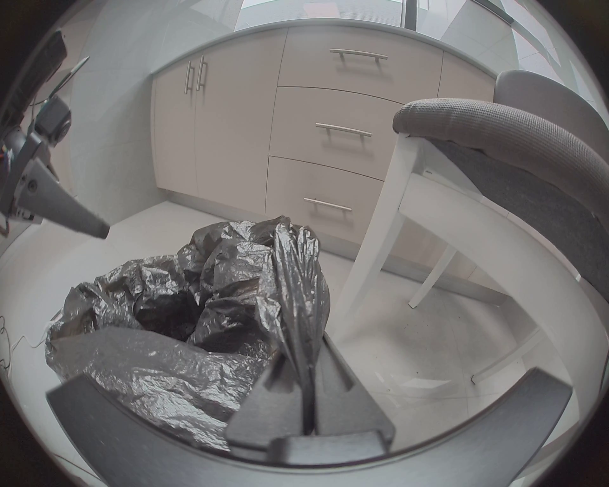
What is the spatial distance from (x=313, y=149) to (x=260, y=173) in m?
0.206

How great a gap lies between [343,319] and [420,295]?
0.379 meters

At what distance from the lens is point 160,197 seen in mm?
805

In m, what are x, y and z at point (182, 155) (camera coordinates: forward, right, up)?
(0.589, -0.569, 0.411)

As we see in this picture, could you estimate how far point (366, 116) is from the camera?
1.171 feet

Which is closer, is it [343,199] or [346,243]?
[343,199]

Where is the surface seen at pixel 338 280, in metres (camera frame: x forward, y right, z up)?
(0.554, 0.117, -0.126)

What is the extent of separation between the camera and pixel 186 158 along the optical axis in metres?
0.592

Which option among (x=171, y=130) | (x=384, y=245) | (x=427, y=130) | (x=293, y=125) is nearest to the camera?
(x=427, y=130)

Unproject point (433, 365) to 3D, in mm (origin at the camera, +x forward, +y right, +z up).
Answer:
(313, 355, -334)

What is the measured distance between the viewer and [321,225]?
56.9 cm

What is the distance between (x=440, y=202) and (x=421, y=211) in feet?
0.061

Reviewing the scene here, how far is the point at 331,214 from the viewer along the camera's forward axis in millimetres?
538

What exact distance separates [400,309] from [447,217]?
493 mm

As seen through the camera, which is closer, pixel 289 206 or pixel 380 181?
pixel 380 181

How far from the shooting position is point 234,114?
44.8 centimetres

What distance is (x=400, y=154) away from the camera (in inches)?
4.99

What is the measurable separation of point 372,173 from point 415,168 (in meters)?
0.351

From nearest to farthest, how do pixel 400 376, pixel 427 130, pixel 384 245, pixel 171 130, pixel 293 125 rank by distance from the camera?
pixel 427 130
pixel 384 245
pixel 400 376
pixel 293 125
pixel 171 130

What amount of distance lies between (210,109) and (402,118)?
2.274 feet

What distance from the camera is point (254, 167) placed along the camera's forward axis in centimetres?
53.3

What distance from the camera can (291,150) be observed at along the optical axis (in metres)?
0.468

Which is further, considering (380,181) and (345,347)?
(380,181)
